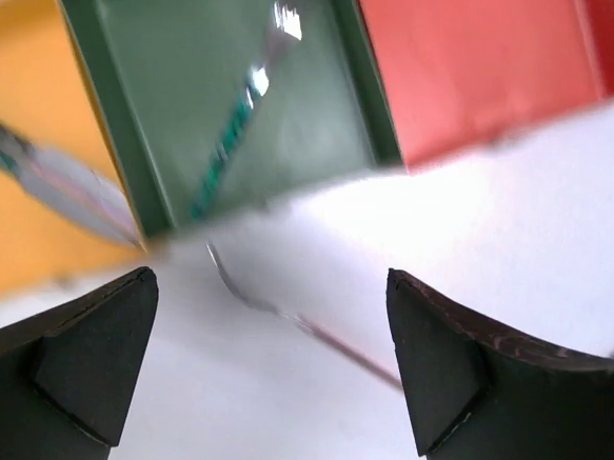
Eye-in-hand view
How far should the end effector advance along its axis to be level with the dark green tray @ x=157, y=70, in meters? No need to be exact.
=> 0.22 m
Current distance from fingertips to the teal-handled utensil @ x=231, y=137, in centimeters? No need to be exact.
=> 21 cm
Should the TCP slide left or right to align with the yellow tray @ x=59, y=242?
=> left
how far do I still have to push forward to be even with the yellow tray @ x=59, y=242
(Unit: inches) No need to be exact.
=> 5 in
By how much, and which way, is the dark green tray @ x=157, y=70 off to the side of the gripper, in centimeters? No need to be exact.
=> 10 cm to the left
